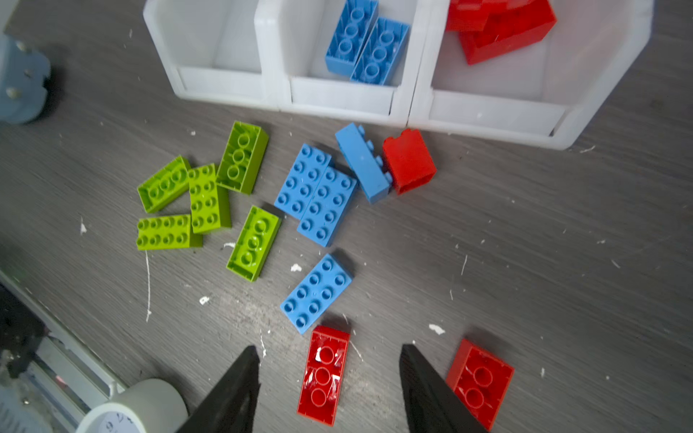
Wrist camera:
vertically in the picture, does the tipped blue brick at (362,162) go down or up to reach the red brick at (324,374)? Down
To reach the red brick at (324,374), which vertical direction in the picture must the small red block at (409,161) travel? Down
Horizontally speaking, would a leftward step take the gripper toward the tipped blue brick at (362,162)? No
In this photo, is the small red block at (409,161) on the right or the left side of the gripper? Right
